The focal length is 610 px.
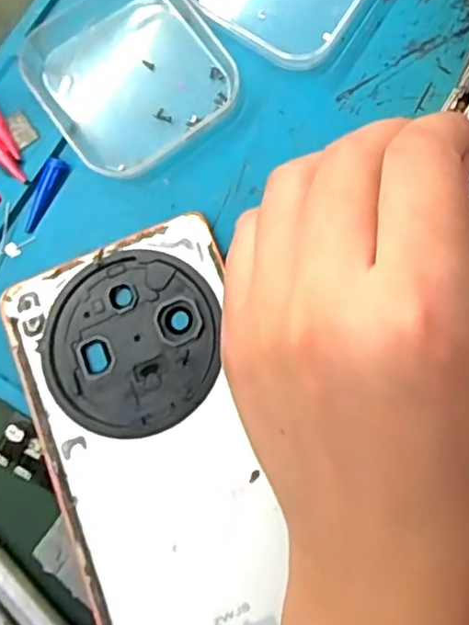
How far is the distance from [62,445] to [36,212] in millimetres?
78

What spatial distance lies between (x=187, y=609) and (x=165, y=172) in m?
0.140

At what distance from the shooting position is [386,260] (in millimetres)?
138

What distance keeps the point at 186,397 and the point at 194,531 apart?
0.134 ft

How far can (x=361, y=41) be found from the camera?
0.211 m

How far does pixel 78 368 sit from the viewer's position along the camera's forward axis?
223mm

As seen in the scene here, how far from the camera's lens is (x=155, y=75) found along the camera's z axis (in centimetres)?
21.8

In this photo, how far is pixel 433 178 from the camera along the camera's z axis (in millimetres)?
139

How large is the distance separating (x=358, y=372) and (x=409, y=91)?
12.3cm

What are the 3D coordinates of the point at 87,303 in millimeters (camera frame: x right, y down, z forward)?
(-49, -7, 222)

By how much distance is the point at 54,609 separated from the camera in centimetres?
22.8

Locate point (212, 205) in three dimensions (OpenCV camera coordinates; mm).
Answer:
(-7, -41, 219)

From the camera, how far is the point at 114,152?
0.220 m

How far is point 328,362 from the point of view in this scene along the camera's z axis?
14.4 cm

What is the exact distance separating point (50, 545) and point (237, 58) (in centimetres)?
17.6

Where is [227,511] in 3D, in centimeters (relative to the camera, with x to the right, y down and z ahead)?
(0.0, 5.9, 22.0)

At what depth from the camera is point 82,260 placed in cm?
22.0
